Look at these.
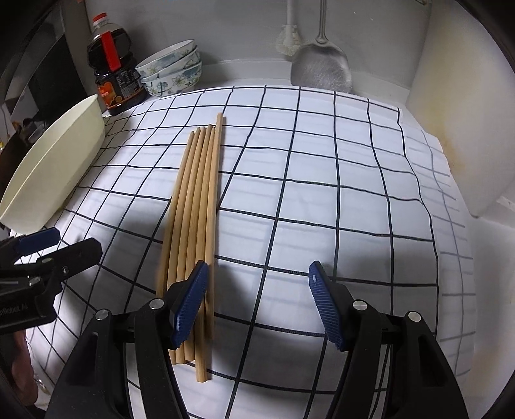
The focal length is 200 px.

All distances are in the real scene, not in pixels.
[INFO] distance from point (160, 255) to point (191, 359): 78 mm.
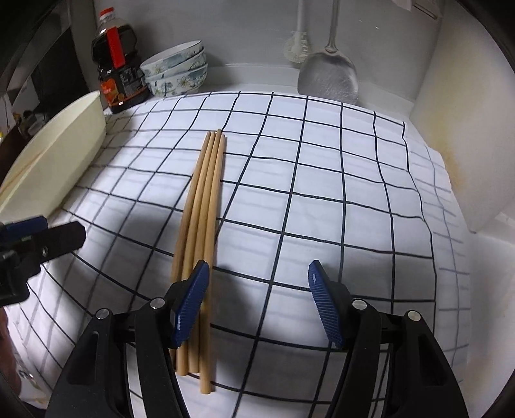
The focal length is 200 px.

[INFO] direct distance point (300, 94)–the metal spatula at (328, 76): 56 mm.
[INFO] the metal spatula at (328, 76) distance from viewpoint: 211 mm.
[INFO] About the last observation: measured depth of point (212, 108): 234 mm.
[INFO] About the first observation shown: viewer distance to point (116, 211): 163 mm.
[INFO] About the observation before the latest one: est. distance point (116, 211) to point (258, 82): 317 mm.
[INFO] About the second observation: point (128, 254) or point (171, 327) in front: Point (171, 327).
